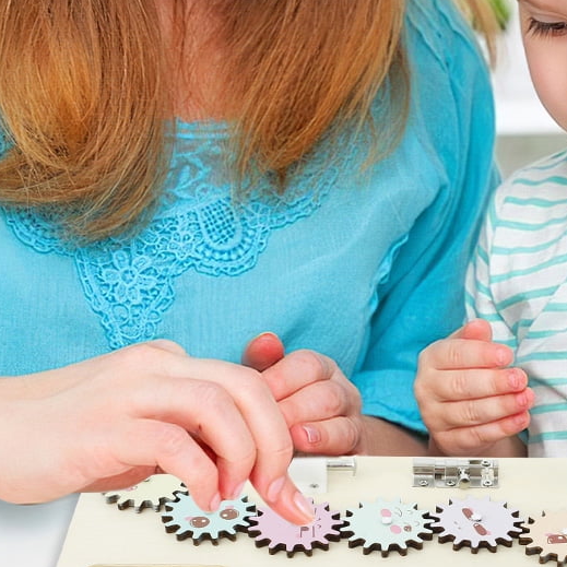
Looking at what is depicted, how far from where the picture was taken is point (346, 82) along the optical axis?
1.24 metres

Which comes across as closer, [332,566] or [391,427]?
[332,566]

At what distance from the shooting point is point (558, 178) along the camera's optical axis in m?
1.31

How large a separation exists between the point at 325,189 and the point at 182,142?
0.13 m

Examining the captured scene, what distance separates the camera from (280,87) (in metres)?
1.23

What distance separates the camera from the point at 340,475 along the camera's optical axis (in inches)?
36.9

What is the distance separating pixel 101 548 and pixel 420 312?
57 cm

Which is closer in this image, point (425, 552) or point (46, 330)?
point (425, 552)

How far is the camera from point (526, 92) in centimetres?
328

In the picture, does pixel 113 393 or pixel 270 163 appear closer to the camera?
pixel 113 393

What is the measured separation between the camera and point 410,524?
868mm

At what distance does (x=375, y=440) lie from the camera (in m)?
1.23

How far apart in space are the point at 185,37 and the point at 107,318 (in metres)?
0.25

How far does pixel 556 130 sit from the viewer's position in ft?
10.3

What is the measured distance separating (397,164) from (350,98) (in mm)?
75

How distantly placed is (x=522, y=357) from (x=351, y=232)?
0.18m

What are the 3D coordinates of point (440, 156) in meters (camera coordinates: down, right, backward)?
(-0.12, 0.14, -1.35)

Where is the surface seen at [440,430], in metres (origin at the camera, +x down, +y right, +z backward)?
(0.12, 0.12, -1.16)

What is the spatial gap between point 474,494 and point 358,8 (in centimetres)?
51

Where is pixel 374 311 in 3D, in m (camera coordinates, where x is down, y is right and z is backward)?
(0.03, 0.08, -1.33)

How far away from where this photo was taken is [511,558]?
0.83 m
